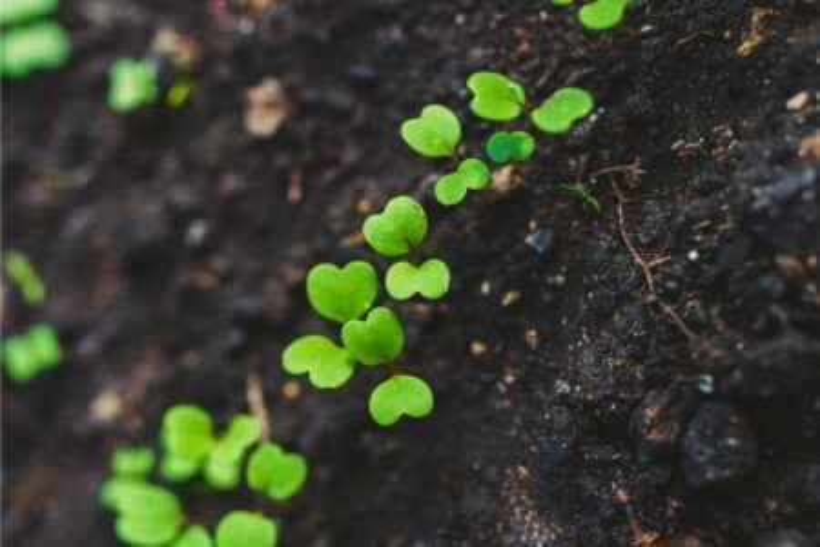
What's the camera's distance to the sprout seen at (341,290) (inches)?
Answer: 8.4 in
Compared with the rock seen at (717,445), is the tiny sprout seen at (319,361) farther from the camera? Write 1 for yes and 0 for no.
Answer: 1
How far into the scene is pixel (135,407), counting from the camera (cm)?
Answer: 27.6 cm
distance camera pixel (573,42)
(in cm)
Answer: 23.0 cm
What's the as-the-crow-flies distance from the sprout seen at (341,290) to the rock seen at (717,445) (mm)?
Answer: 72 mm
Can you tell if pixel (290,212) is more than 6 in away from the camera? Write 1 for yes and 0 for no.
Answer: 1
